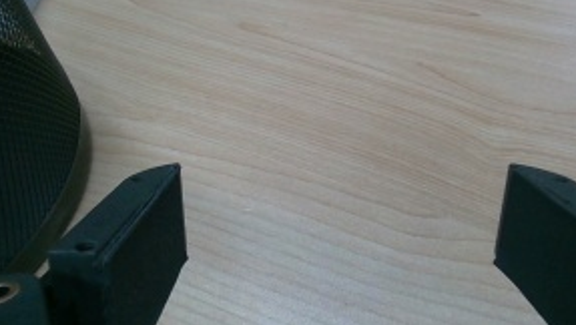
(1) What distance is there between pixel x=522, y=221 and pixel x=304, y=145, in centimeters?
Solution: ~14.6 centimeters
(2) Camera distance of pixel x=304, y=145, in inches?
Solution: ~8.9 inches
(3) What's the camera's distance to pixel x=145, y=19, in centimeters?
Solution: ~29.8 centimeters
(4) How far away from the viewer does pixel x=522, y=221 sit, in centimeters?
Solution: ~8.8 centimeters
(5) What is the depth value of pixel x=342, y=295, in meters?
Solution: ~0.180 meters
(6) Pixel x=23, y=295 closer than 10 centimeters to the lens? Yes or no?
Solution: yes
